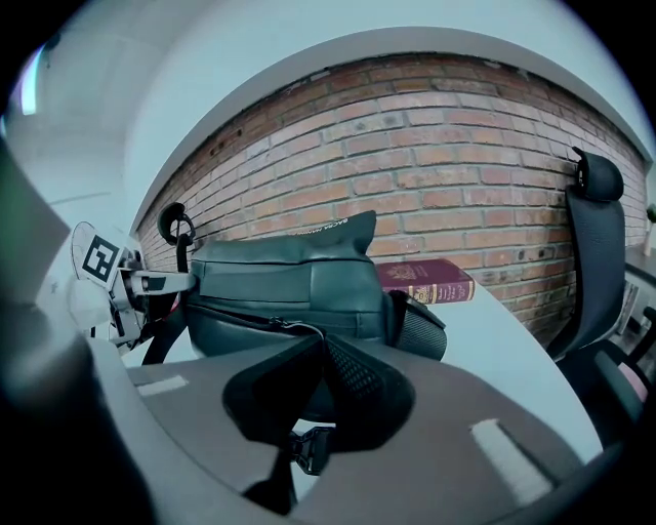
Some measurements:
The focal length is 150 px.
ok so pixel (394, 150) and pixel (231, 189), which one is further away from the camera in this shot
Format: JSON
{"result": "pixel (231, 189)"}
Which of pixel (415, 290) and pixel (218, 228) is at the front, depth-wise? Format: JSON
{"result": "pixel (415, 290)"}
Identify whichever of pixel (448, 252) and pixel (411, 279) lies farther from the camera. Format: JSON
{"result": "pixel (448, 252)"}
